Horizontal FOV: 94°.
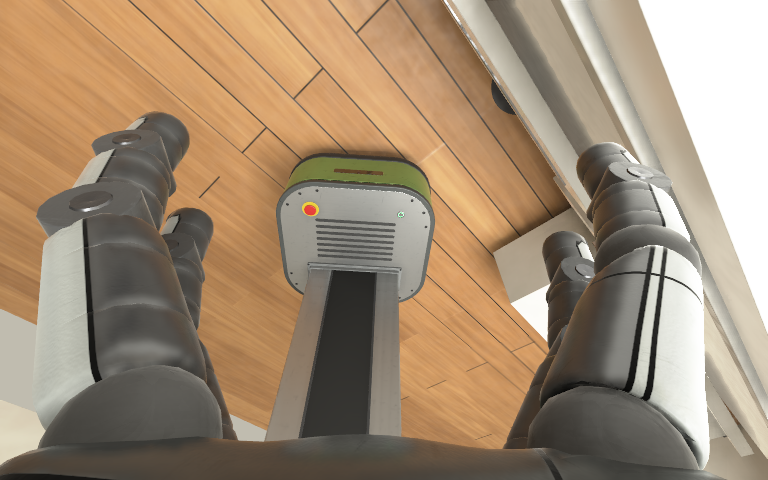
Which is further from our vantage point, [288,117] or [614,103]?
[288,117]

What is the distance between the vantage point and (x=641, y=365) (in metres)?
0.05

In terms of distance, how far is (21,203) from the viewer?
4.331 ft

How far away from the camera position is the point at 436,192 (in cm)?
125.9

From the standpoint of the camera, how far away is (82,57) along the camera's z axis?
1.02 meters

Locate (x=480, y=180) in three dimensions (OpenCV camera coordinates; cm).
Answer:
(32.8, -20.2, 122.8)

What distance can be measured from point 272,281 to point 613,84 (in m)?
1.47

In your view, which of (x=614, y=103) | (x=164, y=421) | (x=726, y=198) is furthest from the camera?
(x=614, y=103)

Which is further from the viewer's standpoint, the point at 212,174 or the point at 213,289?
the point at 213,289

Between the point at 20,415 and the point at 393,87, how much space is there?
9.669ft

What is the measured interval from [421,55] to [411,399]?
1801 mm

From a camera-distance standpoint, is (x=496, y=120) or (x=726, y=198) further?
(x=496, y=120)

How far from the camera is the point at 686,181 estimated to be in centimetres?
23.5

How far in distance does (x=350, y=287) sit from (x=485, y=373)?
3.948ft

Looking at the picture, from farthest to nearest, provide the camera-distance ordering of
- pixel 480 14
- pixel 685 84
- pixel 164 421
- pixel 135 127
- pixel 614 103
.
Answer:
pixel 480 14 → pixel 614 103 → pixel 685 84 → pixel 135 127 → pixel 164 421

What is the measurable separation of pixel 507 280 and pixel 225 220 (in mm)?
1030

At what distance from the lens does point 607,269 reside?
0.07 m

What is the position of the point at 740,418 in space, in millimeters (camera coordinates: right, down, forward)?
(1513, 757, 1533)

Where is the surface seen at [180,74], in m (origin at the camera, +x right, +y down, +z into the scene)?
(-0.586, -0.477, 1.040)

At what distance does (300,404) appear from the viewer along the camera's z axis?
779mm

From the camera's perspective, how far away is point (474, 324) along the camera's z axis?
1.68 m

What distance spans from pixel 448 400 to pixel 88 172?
2.26 meters

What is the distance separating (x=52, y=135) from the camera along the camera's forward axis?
1.16m
